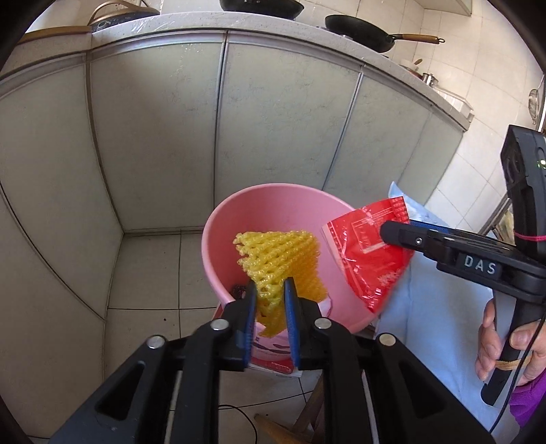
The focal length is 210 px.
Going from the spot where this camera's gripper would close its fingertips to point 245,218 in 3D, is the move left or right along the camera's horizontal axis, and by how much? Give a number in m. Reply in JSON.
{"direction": "left", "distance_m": 0.036}

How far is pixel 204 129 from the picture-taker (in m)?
0.506

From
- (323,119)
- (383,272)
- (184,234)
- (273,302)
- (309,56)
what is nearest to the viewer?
(273,302)

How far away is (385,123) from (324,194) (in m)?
0.541

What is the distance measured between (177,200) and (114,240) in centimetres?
28.9

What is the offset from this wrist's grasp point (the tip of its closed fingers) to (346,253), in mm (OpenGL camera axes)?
(63, 16, -37)

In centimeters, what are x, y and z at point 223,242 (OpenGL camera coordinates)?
(-5.9, -1.4, -25.3)

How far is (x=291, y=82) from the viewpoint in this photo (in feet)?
1.491

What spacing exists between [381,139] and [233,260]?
2.220ft

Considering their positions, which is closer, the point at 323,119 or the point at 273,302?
the point at 273,302

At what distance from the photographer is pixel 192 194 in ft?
2.138

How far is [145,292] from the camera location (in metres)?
0.593

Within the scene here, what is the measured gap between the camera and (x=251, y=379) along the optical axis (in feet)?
1.570

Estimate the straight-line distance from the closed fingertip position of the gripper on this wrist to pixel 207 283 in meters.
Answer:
0.598

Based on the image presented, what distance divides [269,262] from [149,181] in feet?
2.016

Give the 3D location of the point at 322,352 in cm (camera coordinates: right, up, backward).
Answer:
(1.9, -4.5, -6.6)

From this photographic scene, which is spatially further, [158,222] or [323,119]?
[158,222]

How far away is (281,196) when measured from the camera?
30.6 cm

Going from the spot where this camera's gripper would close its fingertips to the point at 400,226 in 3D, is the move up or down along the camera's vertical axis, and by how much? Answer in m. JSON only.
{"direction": "up", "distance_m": 0.038}

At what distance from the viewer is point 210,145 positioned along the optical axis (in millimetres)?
545

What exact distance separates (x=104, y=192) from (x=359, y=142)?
872mm

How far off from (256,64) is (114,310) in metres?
0.835

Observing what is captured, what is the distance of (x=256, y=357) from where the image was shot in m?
0.324

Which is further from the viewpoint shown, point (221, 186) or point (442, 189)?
point (442, 189)

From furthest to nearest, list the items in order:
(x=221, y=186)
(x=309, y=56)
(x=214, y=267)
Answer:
(x=221, y=186) > (x=309, y=56) > (x=214, y=267)

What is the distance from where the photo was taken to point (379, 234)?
160 millimetres

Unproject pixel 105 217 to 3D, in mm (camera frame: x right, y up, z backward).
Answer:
(-543, 45, -531)
